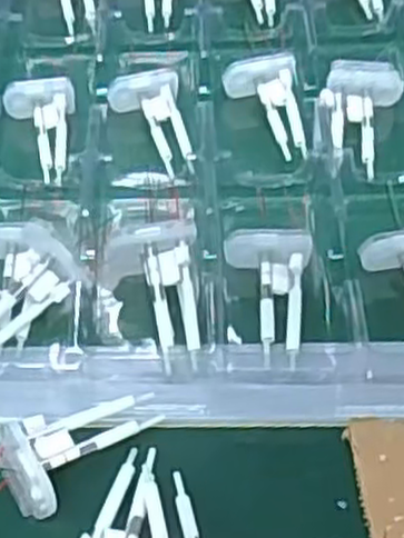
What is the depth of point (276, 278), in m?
0.362
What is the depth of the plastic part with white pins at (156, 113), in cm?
44.5
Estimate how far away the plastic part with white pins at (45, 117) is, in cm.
45.2
